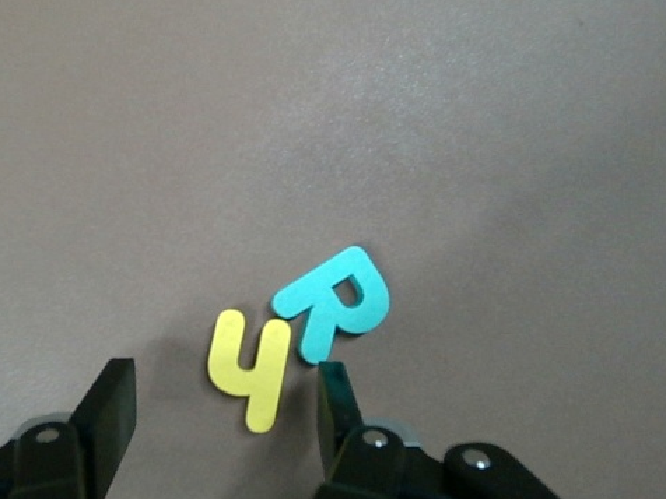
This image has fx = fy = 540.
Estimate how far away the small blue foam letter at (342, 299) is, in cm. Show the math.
Physical size ≈ 2.8 cm
Endpoints: (305, 323), (381, 276)
Size in pixels = √((381 − 305)² + (323 − 276)²) = 89 px
Distance from the camera = focal length × physical size / size in pixels = 540 × 2.8 / 89 = 17.0 cm
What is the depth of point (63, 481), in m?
0.093
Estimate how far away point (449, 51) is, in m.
0.193
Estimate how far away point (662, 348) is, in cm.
17.6
